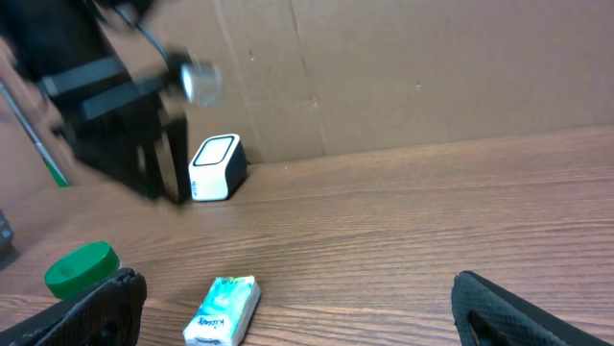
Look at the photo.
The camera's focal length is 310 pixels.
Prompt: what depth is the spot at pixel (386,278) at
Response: 32.9 cm.

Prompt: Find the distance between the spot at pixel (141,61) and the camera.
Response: 67.7 cm.

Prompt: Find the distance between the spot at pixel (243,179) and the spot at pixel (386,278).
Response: 39.9 cm.

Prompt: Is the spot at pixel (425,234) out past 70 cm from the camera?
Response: No.

